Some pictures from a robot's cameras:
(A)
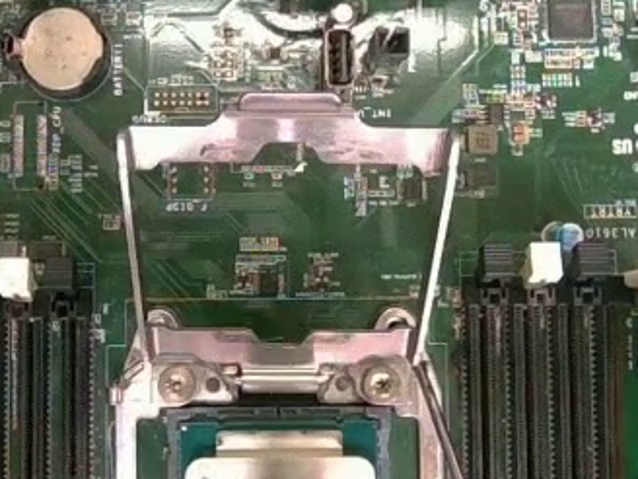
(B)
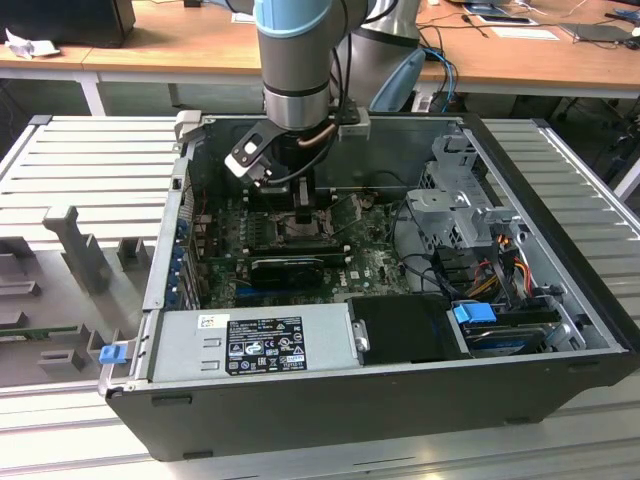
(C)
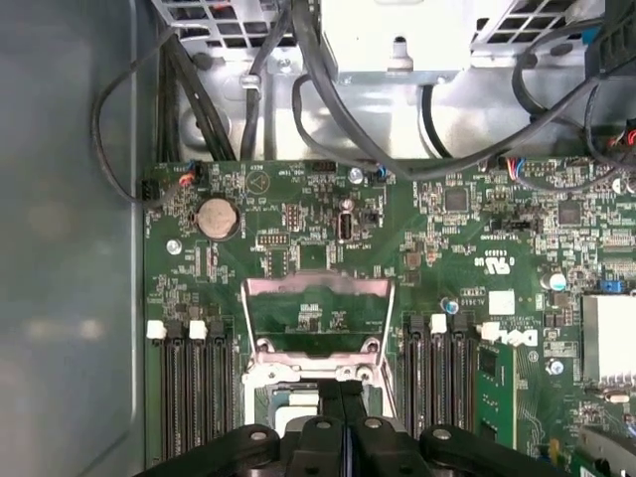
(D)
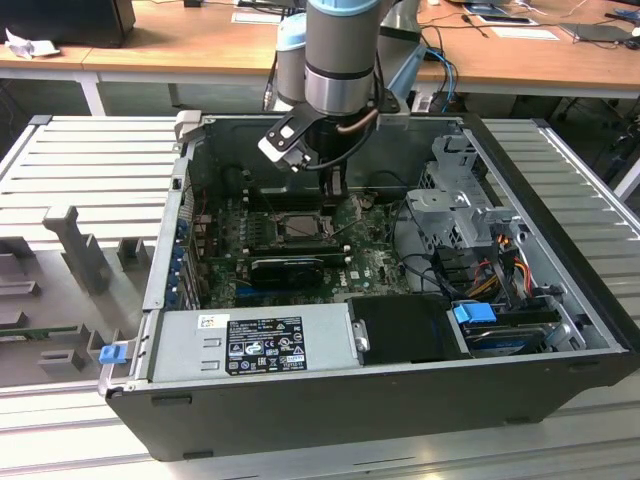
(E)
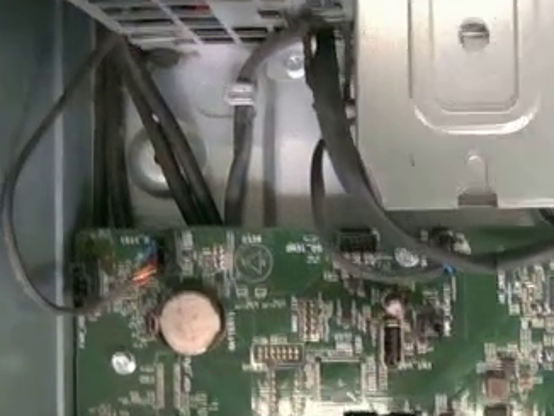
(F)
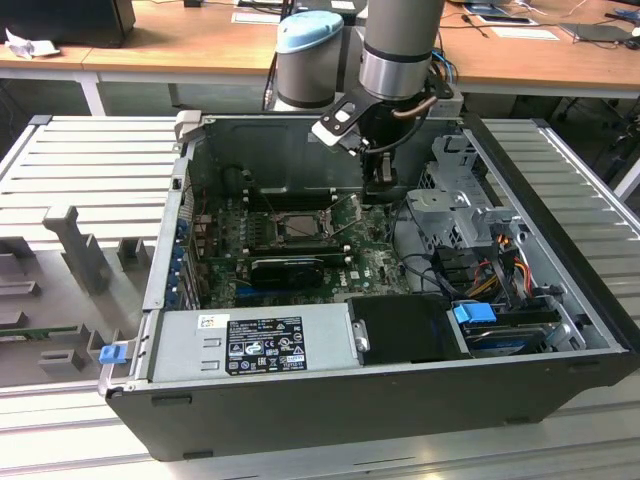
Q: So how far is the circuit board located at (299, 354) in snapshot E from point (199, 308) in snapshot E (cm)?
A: 3.6cm
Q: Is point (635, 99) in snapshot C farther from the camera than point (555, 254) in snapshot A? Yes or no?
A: yes
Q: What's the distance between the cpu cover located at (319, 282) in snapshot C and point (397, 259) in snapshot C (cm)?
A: 4.1cm
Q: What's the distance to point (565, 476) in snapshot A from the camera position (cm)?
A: 18.2cm
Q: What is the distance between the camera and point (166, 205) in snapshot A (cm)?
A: 18.1cm
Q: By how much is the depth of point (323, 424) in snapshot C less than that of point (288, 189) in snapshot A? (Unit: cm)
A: 7.6cm
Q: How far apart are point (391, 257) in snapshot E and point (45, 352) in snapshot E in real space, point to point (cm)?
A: 11.5cm
